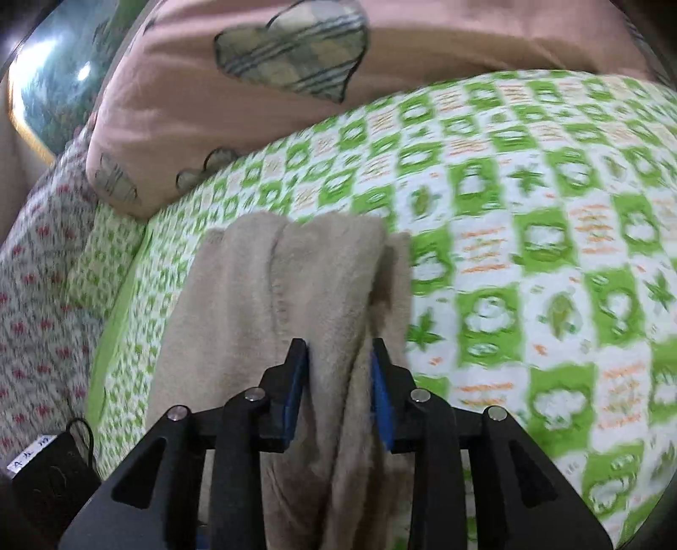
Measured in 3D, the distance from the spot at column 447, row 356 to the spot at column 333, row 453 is 78mm.
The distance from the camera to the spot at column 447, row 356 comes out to 128mm.
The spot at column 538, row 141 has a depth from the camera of 142mm.
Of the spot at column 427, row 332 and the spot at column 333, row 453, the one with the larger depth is the spot at column 427, row 332.
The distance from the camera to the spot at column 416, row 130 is 216mm.
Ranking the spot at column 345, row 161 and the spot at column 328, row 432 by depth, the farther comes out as the spot at column 345, row 161.
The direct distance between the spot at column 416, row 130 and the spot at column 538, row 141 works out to 120mm.
